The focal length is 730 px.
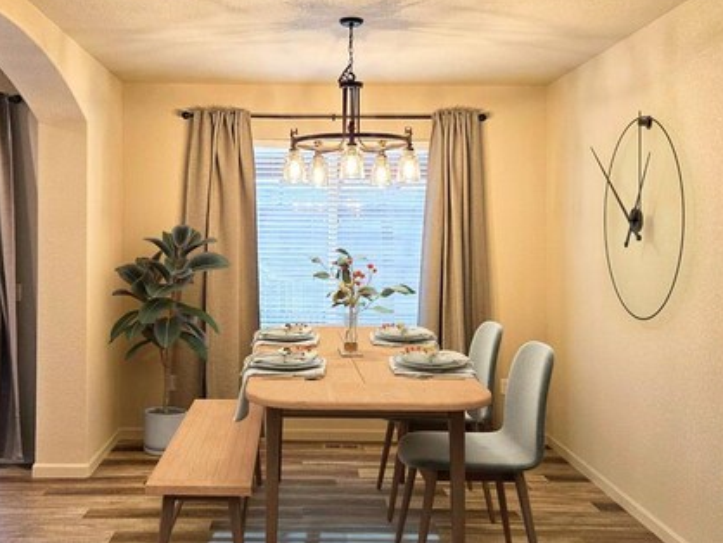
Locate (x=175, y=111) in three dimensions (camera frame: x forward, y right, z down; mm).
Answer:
(4905, -1285, -1106)

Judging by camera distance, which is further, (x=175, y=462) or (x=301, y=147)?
(x=301, y=147)

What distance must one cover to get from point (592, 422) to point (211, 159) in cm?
290

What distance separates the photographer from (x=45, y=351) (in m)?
4.13

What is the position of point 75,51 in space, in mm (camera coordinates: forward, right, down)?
(3808, -1554, -1196)

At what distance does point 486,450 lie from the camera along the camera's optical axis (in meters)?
3.08

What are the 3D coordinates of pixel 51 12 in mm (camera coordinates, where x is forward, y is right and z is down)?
(3277, -1458, -1213)

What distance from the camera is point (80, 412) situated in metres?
4.17

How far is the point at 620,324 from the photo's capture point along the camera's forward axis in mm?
3938

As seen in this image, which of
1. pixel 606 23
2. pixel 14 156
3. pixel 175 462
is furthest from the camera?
pixel 14 156

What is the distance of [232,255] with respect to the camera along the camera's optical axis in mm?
4917

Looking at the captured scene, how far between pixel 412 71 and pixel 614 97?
1.26 meters

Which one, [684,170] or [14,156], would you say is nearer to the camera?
[684,170]

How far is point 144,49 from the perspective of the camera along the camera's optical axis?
157 inches

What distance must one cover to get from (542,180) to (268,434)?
10.3ft

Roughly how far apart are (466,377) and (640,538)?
1.27m

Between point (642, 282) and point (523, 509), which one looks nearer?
point (523, 509)

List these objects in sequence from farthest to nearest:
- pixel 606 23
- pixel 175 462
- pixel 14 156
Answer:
1. pixel 14 156
2. pixel 606 23
3. pixel 175 462

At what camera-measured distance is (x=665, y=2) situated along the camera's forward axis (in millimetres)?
3207

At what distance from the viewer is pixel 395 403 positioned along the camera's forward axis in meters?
2.56

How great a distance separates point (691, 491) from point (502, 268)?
6.96 ft

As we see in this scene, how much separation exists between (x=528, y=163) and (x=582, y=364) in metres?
1.43

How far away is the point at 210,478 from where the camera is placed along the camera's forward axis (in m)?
2.73
